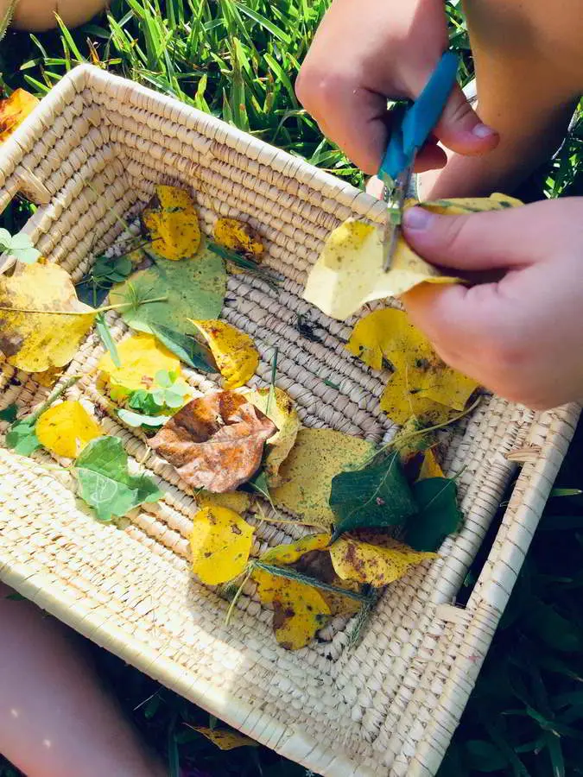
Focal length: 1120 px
Q: Is the separation between the green leaf at 178,292 and the camera under 60 in?
A: yes
Q: Is the separation between the blue-handled scissors and the camera under 40 in?
A: yes
Q: Is the separation between the spot at 104,39 and the camera under 66 in?
A: yes
